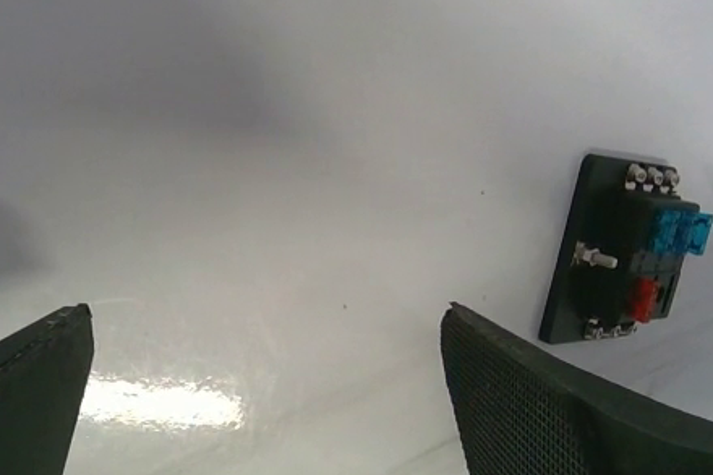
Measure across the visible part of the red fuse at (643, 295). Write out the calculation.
Real size ~ 2.0 cm
Endpoints: (638, 321), (648, 277)
Size in pixels = sqrt((648 - 638)**2 + (321 - 277)**2) = 45 px
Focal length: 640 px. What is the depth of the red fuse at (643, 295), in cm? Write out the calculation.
Distance = focal length * real size / size in pixels = 640 * 2.0 / 45 = 28.4 cm
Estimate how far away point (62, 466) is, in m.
0.130
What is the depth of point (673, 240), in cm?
27.5
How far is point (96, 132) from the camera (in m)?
0.162
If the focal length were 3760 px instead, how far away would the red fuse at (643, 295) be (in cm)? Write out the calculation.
Distance = focal length * real size / size in pixels = 3760 * 2.0 / 45 = 167.1 cm
